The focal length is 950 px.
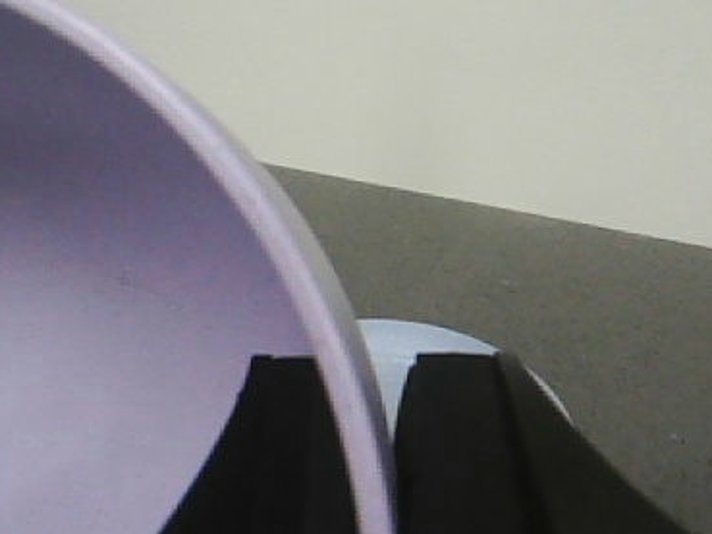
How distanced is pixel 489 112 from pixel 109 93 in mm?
770

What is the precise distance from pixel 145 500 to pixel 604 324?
61.6 centimetres

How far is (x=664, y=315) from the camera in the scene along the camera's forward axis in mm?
754

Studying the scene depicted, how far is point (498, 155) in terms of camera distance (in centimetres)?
89.3

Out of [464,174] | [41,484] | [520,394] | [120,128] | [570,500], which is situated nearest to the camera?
[570,500]

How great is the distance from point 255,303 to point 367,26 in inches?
30.29

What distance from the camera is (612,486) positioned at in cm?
9.0

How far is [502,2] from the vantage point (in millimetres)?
829

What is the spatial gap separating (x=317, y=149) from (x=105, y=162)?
2.667 feet

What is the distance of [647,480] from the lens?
1.920 ft

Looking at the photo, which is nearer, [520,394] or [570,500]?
[570,500]

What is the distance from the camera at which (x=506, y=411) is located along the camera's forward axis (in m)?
0.11

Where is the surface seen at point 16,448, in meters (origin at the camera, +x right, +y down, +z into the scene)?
(-0.058, 0.031, 0.171)

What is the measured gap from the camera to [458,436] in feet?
0.35

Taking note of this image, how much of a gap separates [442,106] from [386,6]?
0.11 m

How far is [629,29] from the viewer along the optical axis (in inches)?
31.66

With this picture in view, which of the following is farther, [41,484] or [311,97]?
[311,97]

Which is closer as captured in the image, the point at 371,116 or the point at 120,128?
the point at 120,128

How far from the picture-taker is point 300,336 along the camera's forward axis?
14.1 cm

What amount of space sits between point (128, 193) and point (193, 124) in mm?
56

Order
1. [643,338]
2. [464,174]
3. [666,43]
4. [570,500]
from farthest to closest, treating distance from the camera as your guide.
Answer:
[464,174] > [666,43] > [643,338] > [570,500]

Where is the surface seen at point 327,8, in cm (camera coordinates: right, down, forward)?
(-2.8, -24.4, 88.4)

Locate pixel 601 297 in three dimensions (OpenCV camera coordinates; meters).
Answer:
(0.198, 0.025, 0.773)
